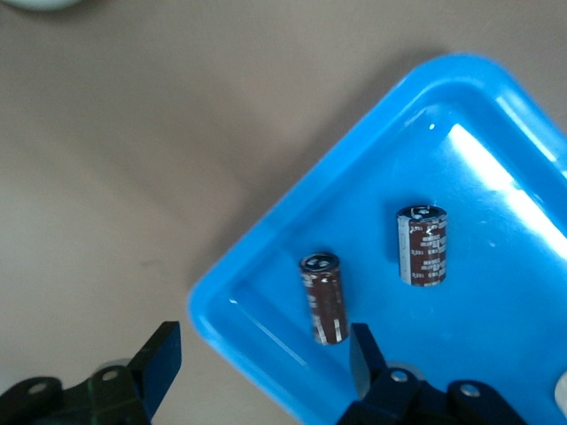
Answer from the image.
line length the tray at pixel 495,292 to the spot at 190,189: 9.2 inches
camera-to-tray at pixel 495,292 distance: 9.5 inches
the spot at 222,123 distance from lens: 9.3 inches
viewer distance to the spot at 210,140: 9.6 inches
